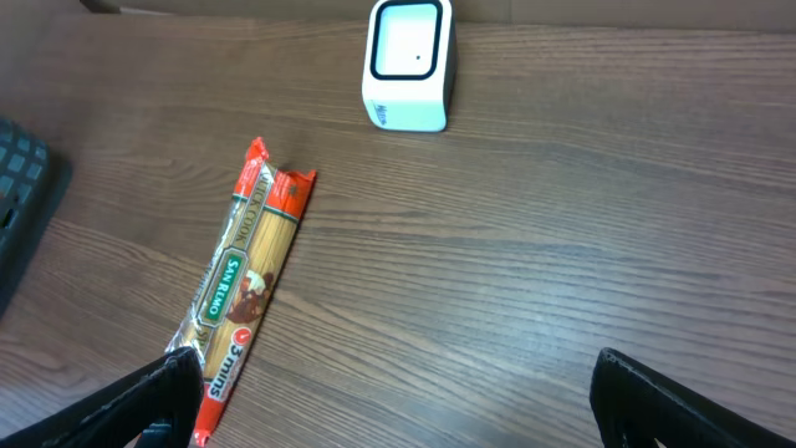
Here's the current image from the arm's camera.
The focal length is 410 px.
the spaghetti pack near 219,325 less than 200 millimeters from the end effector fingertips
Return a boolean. False
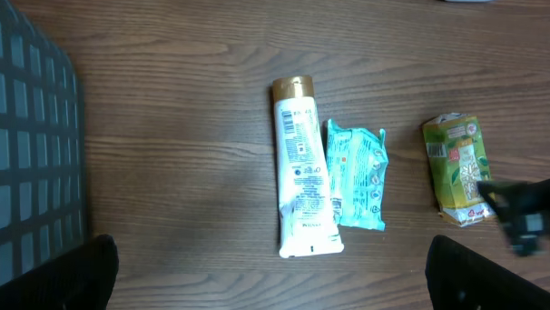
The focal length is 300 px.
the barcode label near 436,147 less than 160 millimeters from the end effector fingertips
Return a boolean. False
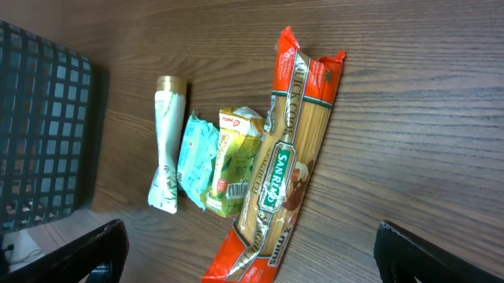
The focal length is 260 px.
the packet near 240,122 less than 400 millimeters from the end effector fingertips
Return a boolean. True
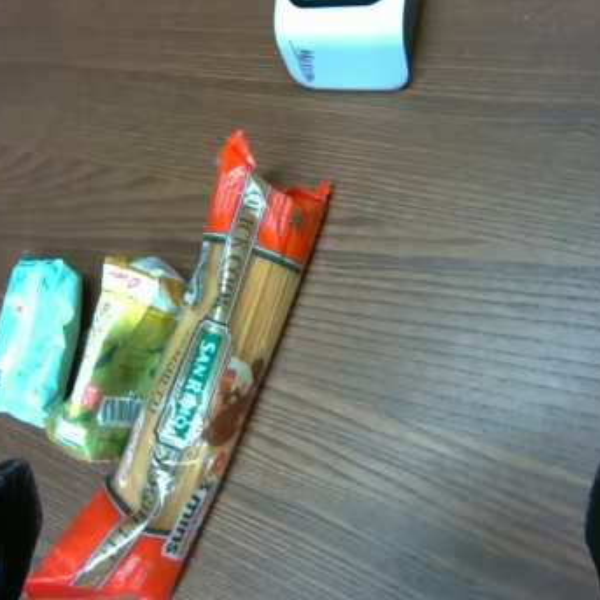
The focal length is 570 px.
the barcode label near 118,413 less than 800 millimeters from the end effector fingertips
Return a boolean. True
